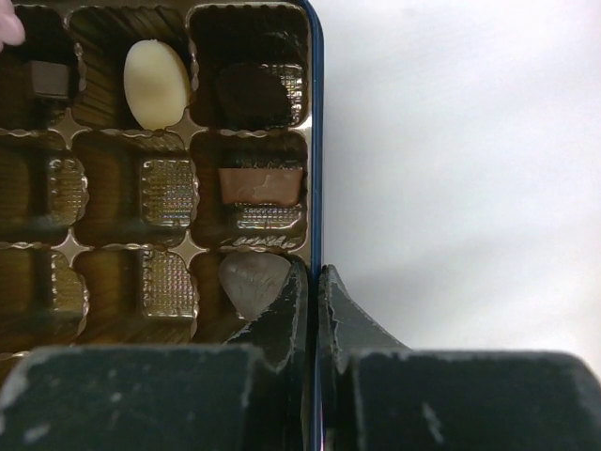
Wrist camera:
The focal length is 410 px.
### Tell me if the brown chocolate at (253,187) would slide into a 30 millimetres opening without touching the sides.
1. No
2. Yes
2

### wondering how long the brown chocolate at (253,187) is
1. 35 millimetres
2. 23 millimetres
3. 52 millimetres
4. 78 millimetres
1

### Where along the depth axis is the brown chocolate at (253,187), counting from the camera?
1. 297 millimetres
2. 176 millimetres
2

